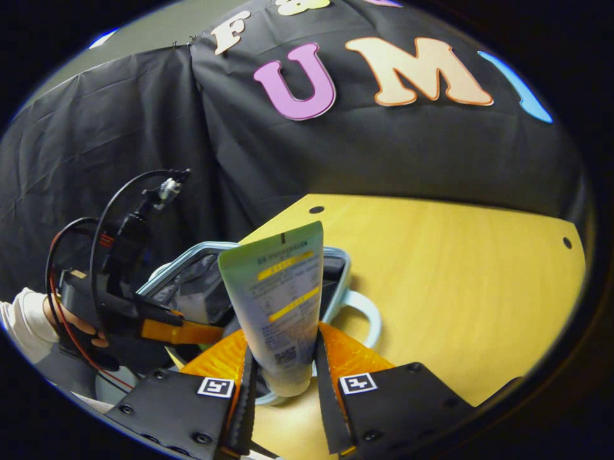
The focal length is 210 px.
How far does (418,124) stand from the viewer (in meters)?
0.449

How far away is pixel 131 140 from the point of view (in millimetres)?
524

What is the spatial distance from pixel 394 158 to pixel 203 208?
807 mm

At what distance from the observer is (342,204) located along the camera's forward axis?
2.298ft

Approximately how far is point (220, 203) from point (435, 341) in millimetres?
996

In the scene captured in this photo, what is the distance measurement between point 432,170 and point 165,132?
3.407 ft

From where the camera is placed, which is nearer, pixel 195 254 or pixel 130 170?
pixel 195 254

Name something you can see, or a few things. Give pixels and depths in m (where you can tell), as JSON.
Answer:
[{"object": "pale green tube", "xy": [275, 287], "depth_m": 0.079}, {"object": "white sleeve", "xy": [20, 316]}]

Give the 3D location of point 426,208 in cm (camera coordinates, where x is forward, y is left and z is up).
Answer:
(55.3, -37.0, 7.6)

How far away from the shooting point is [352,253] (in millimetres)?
468

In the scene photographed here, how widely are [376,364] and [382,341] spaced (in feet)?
0.744

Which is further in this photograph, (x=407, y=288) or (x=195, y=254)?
(x=195, y=254)

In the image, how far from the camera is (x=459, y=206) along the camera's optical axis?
1.687 ft

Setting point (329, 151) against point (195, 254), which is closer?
point (195, 254)

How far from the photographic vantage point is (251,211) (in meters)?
1.000

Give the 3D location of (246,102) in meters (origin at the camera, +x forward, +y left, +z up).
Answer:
(0.662, 0.228, 0.596)

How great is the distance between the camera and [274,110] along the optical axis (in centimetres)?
63.5

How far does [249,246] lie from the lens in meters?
0.070
